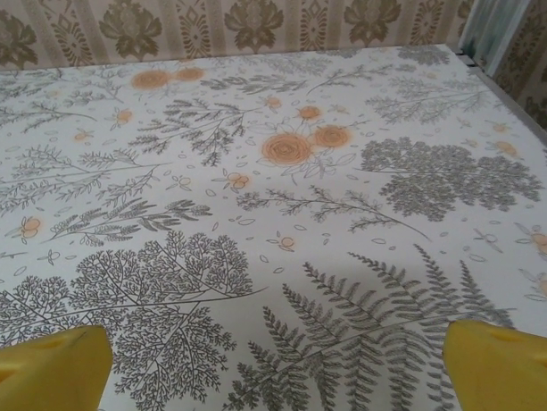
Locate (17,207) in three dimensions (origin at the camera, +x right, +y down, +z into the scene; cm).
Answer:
(-18.4, 0.2, 24.7)

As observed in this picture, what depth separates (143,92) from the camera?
1.144ft

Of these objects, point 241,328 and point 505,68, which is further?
point 505,68

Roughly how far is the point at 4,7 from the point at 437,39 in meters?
0.507

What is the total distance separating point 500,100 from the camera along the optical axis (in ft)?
1.082

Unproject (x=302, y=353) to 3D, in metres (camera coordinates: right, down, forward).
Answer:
(0.015, 0.076, 0.178)

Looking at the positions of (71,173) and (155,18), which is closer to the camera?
(71,173)

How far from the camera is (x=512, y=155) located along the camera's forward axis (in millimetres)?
277

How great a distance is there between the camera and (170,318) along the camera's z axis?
191 millimetres

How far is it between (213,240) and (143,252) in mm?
45

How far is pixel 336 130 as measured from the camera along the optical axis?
301 millimetres

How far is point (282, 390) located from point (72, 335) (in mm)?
115

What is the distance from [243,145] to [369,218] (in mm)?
121

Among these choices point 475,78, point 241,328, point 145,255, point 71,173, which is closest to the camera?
point 241,328

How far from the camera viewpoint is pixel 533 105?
0.387 m

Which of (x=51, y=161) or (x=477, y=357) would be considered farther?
(x=51, y=161)

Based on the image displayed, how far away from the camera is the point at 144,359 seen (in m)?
0.177

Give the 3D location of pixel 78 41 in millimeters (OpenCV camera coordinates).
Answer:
(-229, -191, 403)

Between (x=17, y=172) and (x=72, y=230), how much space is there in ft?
0.293

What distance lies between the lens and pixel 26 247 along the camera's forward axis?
22.4 cm

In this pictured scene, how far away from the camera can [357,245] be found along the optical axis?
0.729ft

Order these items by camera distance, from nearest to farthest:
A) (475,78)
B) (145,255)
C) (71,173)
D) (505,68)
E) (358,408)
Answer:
(358,408) → (145,255) → (71,173) → (475,78) → (505,68)

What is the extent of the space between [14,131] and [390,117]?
1.108 ft
